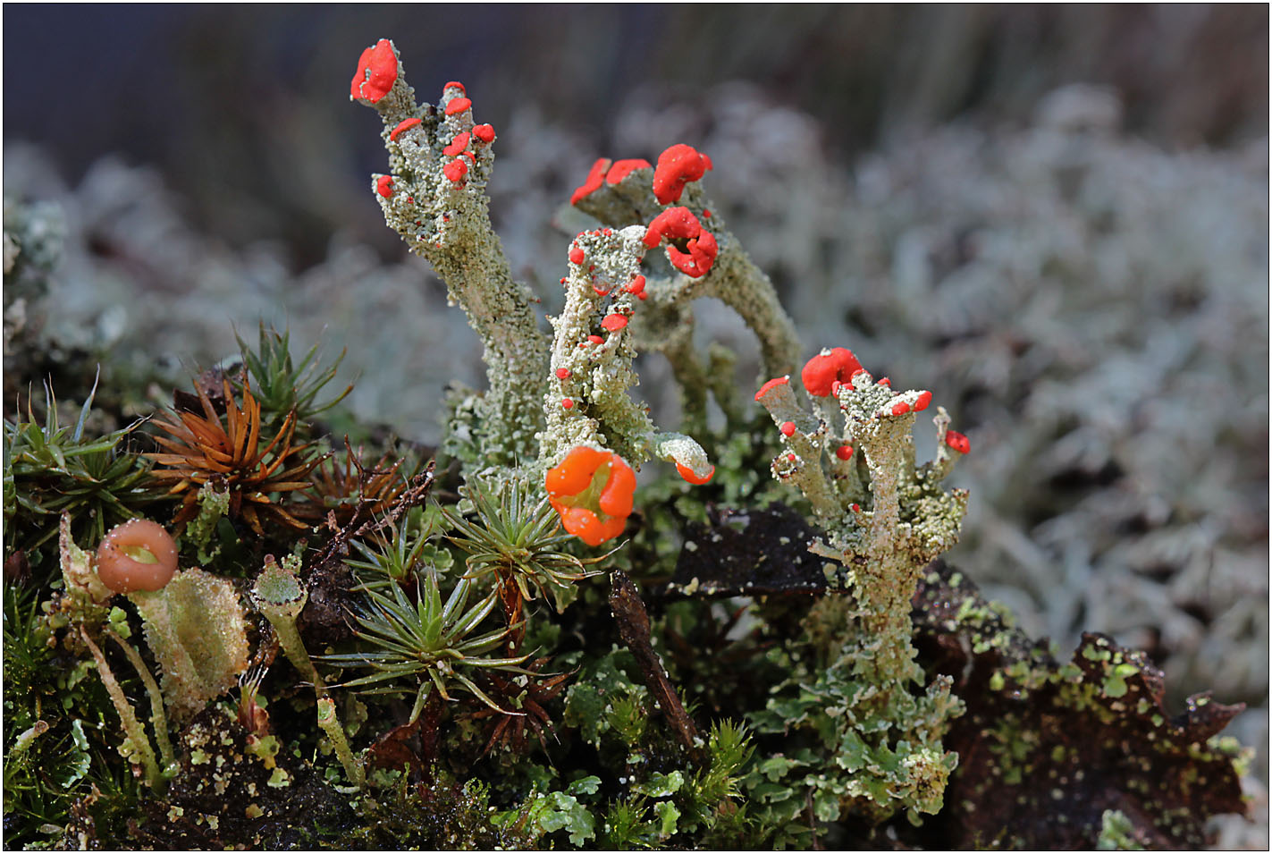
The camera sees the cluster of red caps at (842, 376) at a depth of 2.5 in.
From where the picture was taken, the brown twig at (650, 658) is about 2.7 in away.
